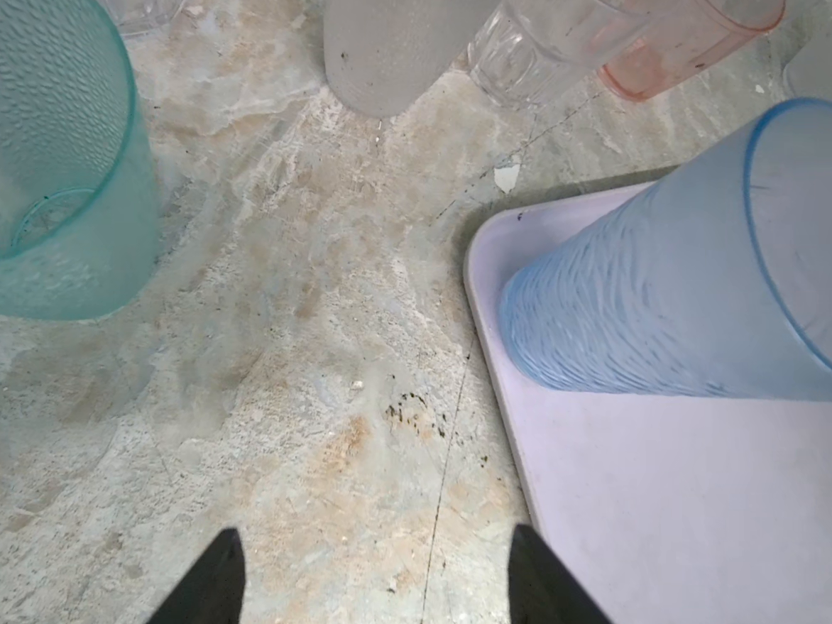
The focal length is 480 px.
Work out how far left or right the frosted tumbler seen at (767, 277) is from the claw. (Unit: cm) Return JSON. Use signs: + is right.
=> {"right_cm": 9.8}
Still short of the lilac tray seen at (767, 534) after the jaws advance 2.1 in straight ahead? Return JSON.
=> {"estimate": true}
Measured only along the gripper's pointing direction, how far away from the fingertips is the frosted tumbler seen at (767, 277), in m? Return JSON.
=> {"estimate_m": 0.043}
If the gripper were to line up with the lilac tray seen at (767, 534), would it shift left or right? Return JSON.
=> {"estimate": "right"}
